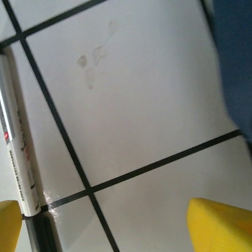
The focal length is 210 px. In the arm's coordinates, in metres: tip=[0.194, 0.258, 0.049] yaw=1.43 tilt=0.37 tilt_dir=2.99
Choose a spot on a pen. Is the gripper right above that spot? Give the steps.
Pen: at (11, 129)
Going straight down, the gripper lands at: (101, 181)
Offset right in the picture ~ -0.051 m
Offset up in the picture ~ 0.034 m
Picture right, in the arm's axes = (cos(yaw), sin(yaw)) = (cos(1.43), sin(1.43)) = (0.140, 0.990)
Picture up, in the arm's axes = (-sin(yaw), cos(yaw)) = (-0.990, 0.140)
Move = offset right * picture right + offset up * picture up = -0.051 * (0.140, 0.990) + 0.034 * (-0.990, 0.140) = (-0.041, -0.046) m
Target = tip + move = (0.194, 0.258) + (-0.041, -0.046) = (0.153, 0.212) m
Distance to move = sqrt((-0.041)**2 + (-0.046)**2) = 0.062 m
Lined up (within 0.02 m)? 0.062 >= 0.02, so no
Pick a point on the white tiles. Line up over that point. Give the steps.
White tiles: at (141, 96)
Going straight down, the gripper lands at: (101, 181)
Offset right in the picture ~ 0.024 m
Offset up in the picture ~ 0.051 m
Picture right, in the arm's axes = (cos(yaw), sin(yaw)) = (cos(1.43), sin(1.43)) = (0.140, 0.990)
Picture up, in the arm's axes = (-sin(yaw), cos(yaw)) = (-0.990, 0.140)
Move = offset right * picture right + offset up * picture up = 0.024 * (0.140, 0.990) + 0.051 * (-0.990, 0.140) = (-0.047, 0.031) m
Target = tip + move = (0.194, 0.258) + (-0.047, 0.031) = (0.147, 0.289) m
Distance to move = sqrt((-0.047)**2 + 0.031**2) = 0.056 m
Lined up to begin with (within 0.02 m)? 0.056 >= 0.02, so no
